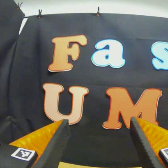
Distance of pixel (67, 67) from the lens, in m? 0.82
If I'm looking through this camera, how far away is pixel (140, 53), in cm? 74
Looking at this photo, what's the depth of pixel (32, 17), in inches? 41
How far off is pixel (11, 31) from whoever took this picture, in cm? 89
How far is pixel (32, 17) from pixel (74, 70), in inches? 31
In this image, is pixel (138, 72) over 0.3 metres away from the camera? Yep
